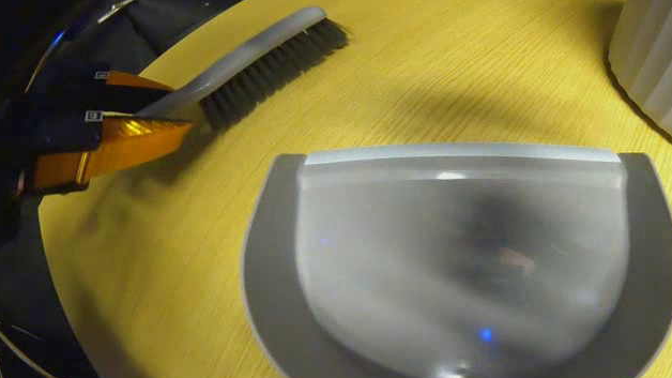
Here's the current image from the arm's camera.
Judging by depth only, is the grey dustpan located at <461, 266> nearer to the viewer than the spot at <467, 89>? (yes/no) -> Yes
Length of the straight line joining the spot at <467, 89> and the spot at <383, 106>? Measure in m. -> 0.062 m
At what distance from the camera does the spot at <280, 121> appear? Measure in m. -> 0.276 m
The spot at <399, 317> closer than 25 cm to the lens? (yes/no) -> Yes
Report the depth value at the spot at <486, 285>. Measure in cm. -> 14.1 cm
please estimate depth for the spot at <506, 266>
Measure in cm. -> 14.2 cm
